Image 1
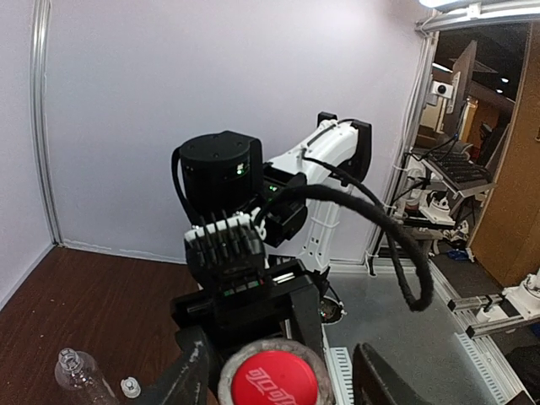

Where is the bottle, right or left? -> left
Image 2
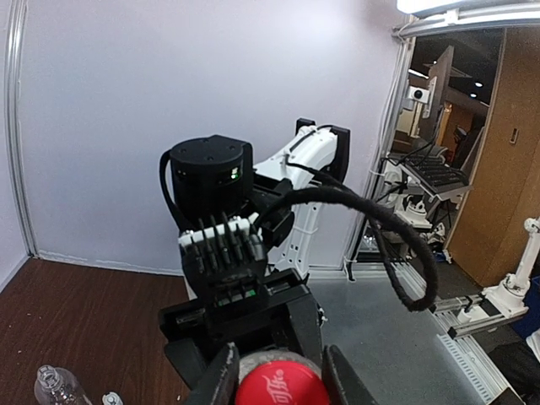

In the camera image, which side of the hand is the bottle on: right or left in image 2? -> left
